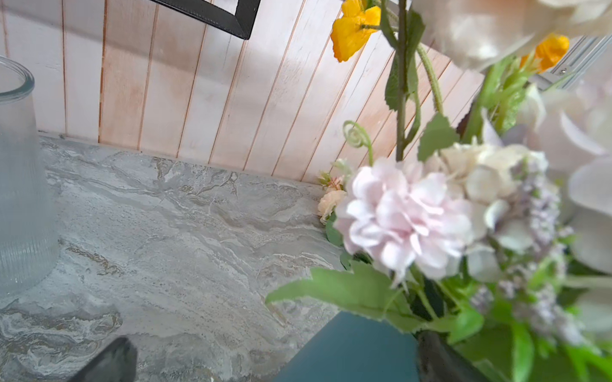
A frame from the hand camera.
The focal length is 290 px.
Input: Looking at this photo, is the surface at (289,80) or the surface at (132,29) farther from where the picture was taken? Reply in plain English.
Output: Looking at the surface at (289,80) and the surface at (132,29), the one further back is the surface at (289,80).
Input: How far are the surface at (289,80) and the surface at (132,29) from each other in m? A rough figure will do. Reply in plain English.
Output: In the real scene, the surface at (289,80) and the surface at (132,29) are separated by 0.27 m, point to point.
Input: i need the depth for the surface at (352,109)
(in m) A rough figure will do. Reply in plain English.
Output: The depth of the surface at (352,109) is 0.63 m.
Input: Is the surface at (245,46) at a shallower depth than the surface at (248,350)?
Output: no
